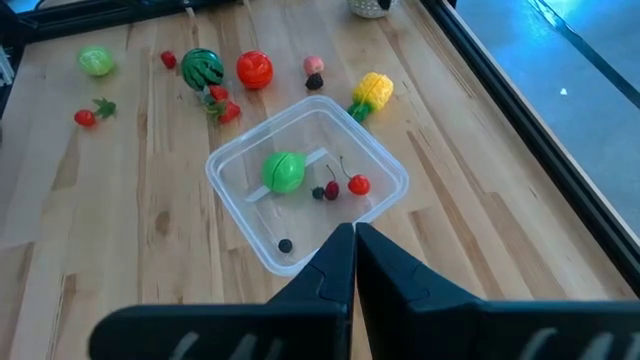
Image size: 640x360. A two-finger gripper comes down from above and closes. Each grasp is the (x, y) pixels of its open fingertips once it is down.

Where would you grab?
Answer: [[181, 80], [228, 76]]

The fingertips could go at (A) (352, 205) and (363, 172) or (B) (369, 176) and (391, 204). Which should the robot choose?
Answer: A

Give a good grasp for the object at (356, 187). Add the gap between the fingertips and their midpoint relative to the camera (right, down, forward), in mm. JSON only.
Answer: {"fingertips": [[342, 202], [374, 175]], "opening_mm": 55, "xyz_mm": [44, 9, 398]}

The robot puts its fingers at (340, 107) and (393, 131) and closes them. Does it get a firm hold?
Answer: No

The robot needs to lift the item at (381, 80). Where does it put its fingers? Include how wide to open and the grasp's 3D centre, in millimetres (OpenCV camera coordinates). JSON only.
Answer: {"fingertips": [[348, 93], [387, 114]], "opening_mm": 68, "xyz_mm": [63, -111, 463]}

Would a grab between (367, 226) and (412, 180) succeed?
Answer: Yes

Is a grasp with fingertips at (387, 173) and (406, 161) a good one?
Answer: Yes

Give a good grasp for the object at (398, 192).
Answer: [[377, 194], [413, 203]]

